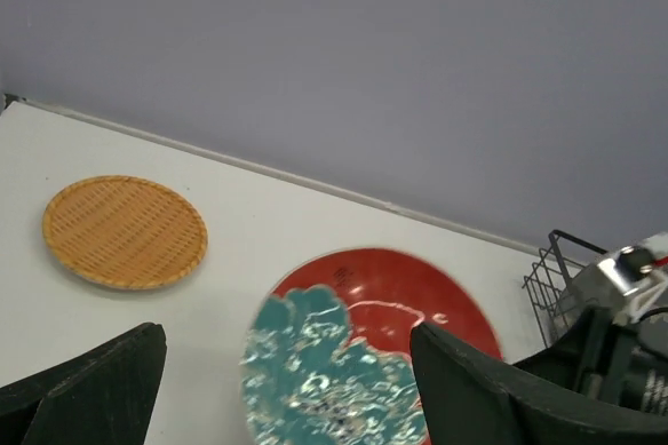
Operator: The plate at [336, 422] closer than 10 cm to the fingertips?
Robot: nope
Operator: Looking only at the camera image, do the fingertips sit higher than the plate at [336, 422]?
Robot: yep
